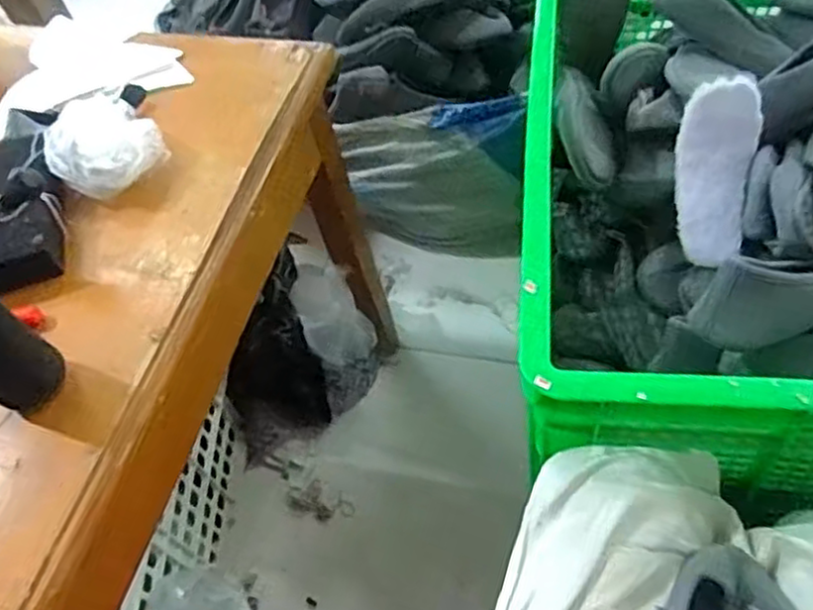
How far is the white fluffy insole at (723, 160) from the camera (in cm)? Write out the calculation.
Opposite edges: (737, 74), (701, 267)
True size ≈ 21.0 cm
Size in the image = sqrt((737 - 701)^2 + (267 - 74)^2) = 196 px
Focal length ≈ 700 px
Distance from the camera = focal length * true size / size in the image = 700 * 21.0 / 196 = 75.0 cm
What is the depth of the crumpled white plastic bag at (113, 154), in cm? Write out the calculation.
Opposite edges: (63, 182), (152, 118)
True size ≈ 9.6 cm
Size in the image = sqrt((152 - 63)^2 + (182 - 118)^2) = 110 px
Distance from the camera = focal length * true size / size in the image = 700 * 9.6 / 110 = 61.1 cm
